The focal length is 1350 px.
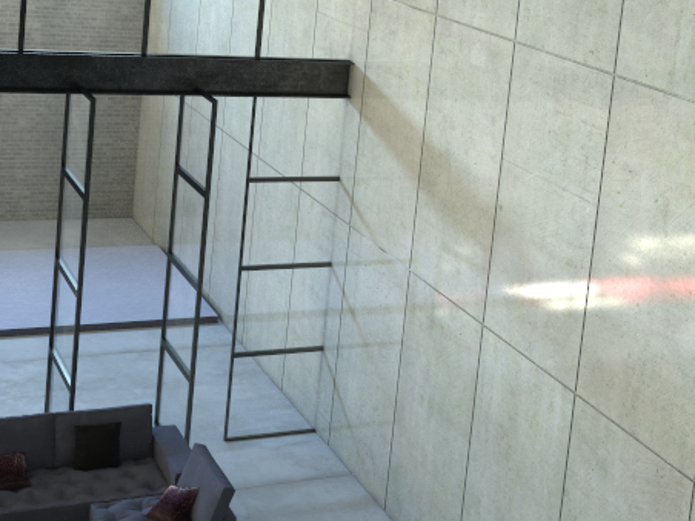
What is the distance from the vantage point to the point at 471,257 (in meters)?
11.0

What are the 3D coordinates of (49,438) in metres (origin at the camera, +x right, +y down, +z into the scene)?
(-2.50, 1.47, 12.18)

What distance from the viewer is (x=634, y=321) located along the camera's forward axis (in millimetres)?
8926

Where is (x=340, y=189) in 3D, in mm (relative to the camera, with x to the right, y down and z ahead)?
(-66, -706, 13528)

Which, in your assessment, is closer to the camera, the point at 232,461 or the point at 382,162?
the point at 382,162

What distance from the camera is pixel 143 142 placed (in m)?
20.6

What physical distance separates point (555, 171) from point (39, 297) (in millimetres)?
9218

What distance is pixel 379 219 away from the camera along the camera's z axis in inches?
499

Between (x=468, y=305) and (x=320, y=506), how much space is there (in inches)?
109

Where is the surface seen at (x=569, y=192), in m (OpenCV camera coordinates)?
(1.58, -0.47, 9.59)

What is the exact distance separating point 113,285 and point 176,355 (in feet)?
15.3

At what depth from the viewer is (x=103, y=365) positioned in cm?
1560

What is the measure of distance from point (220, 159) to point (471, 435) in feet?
23.0

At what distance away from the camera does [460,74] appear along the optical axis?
11.1m

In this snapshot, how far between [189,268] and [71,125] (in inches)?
68.1

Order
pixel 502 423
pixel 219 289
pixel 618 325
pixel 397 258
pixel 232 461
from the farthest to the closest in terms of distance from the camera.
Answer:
pixel 219 289
pixel 232 461
pixel 397 258
pixel 502 423
pixel 618 325

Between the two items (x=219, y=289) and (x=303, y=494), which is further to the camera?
(x=219, y=289)

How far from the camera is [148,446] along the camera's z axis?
12501 millimetres

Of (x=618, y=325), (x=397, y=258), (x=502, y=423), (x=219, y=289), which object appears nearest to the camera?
(x=618, y=325)

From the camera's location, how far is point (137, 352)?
1602 cm

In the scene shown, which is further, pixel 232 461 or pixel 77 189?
pixel 232 461

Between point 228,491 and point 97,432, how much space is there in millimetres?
1639

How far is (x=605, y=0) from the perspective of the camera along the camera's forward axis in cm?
904
